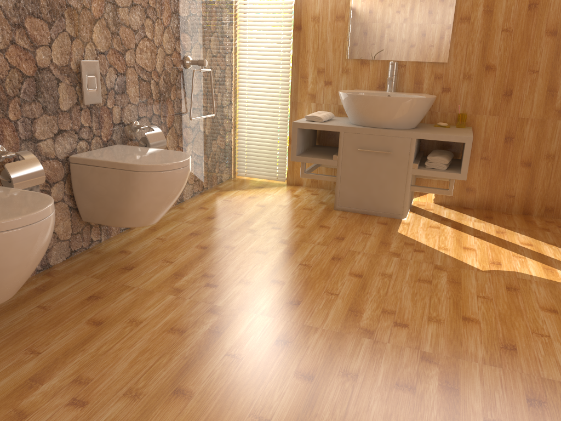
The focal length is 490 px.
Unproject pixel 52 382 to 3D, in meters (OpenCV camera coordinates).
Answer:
(-0.70, 0.53, 1.50)

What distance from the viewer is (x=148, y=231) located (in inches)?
110

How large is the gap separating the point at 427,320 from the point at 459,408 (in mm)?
514

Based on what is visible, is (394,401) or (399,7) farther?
(399,7)

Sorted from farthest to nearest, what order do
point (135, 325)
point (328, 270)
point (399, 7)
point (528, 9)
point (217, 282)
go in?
point (399, 7), point (528, 9), point (328, 270), point (217, 282), point (135, 325)

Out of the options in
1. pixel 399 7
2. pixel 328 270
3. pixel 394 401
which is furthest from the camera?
pixel 399 7

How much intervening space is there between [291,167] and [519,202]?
1.67m

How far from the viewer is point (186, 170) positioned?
2284 mm

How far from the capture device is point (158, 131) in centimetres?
270

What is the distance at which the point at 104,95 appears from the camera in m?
2.43

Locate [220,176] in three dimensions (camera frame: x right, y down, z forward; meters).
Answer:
(-0.47, -0.26, 3.79)

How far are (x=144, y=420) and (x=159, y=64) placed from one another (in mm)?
2074

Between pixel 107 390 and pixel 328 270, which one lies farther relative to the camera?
pixel 328 270

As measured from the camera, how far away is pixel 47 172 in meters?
2.15

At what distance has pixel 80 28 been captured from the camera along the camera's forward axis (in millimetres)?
2218

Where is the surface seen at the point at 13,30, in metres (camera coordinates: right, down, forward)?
(-1.04, -0.70, 1.89)

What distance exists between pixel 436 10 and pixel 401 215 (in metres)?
1.37

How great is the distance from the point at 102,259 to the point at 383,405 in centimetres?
155

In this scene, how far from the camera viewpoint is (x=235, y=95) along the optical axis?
3849 millimetres

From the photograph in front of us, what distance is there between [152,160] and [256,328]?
3.01ft

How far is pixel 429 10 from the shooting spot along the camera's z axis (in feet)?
10.6

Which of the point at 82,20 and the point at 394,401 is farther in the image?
the point at 82,20

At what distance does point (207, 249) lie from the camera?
257 cm
